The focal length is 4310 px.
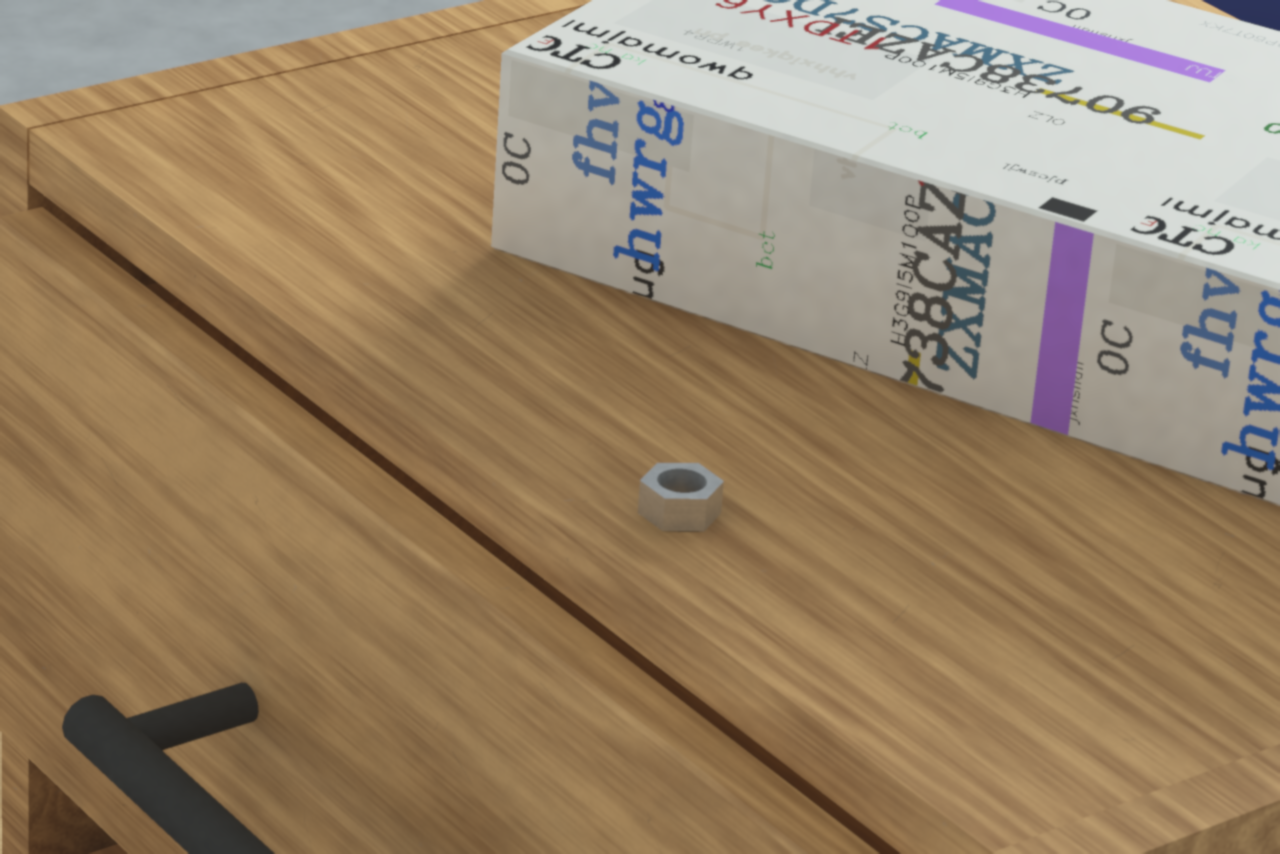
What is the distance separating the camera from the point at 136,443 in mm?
849

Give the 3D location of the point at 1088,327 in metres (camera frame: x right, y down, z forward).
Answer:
(0.081, -0.018, 0.781)

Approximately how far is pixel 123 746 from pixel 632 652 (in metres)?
0.193

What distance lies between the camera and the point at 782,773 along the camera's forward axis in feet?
3.078

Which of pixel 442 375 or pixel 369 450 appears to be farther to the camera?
pixel 369 450

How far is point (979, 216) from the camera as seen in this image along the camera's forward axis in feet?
2.573

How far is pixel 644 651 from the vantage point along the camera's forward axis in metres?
0.739

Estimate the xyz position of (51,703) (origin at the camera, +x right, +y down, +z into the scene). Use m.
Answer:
(-0.124, 0.058, 0.910)

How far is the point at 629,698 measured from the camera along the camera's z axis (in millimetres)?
730

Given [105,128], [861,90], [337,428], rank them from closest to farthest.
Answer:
[861,90]
[105,128]
[337,428]

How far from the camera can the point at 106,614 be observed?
34.58 inches

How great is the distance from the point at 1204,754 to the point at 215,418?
0.713 feet

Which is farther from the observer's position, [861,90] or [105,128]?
[105,128]

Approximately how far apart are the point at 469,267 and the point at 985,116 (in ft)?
0.346

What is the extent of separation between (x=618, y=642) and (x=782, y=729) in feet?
0.898

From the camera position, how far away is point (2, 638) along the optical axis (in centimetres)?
92.2

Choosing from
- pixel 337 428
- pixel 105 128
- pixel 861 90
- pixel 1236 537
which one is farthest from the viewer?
pixel 337 428

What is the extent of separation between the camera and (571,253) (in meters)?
0.836

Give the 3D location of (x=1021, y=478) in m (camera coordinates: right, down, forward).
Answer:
(0.069, 0.009, 0.778)

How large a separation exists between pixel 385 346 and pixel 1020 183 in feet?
0.402

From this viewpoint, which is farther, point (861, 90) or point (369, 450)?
point (369, 450)

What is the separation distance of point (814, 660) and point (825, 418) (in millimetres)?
86

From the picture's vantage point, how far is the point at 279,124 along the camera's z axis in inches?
35.12
